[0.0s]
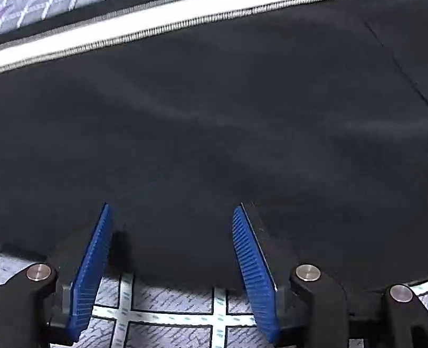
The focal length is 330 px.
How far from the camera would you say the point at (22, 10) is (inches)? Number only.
14.0

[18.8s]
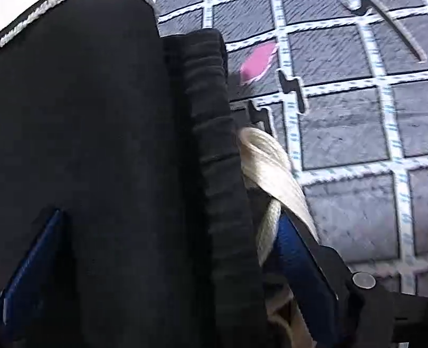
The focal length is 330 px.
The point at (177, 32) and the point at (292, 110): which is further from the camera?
point at (177, 32)

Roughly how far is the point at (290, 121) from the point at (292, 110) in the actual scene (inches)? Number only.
0.2

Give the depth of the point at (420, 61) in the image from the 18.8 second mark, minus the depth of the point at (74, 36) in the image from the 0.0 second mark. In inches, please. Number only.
-5.1

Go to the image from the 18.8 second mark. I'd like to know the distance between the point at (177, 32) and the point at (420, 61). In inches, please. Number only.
5.5

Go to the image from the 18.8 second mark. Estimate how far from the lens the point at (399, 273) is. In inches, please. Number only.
4.0

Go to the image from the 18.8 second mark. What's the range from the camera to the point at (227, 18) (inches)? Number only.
6.8

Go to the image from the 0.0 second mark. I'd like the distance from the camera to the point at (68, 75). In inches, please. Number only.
8.9

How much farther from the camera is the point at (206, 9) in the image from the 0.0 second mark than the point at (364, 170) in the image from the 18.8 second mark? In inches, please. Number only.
4.8

